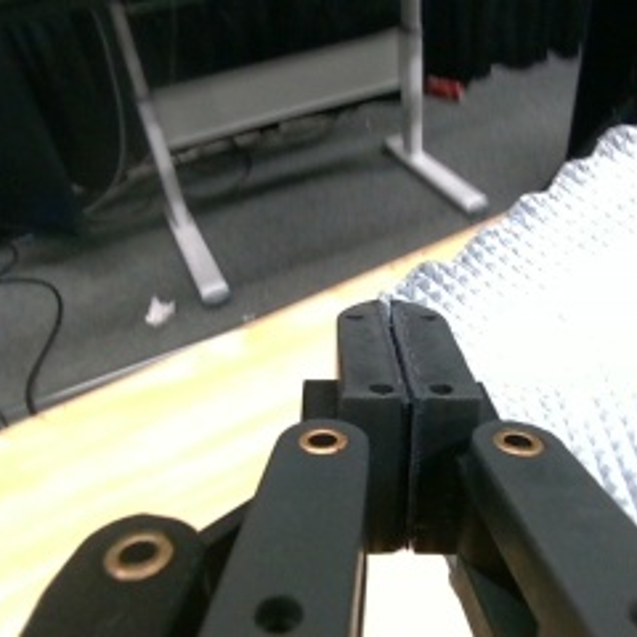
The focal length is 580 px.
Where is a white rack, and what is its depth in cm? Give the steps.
Pixel: (229, 102)
Edge pixels: (154, 156), (420, 64)
Span in pixels = √((420 − 154)² + (156 − 64)²) = 281 px
Physical span ≈ 76.4 cm
Depth = focal length × physical span ÷ span in pixels = 580 × 76.4 ÷ 281 = 157.7 cm
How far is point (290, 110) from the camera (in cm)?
156.8
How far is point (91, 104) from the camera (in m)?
1.662
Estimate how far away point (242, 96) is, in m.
1.487
